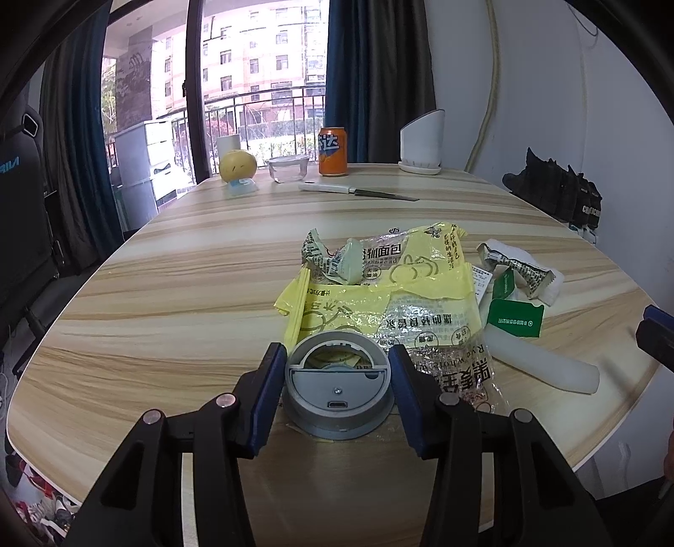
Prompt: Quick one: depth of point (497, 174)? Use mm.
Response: I'd say 1307 millimeters.

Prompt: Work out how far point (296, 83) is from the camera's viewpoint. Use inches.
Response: 53.8 inches.

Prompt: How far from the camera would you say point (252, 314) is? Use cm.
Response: Somewhere near 17.3 centimeters.

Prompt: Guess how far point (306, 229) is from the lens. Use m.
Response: That's 0.293 meters.

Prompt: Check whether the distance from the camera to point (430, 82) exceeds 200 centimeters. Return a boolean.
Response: false

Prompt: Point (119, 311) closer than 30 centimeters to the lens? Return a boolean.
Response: true

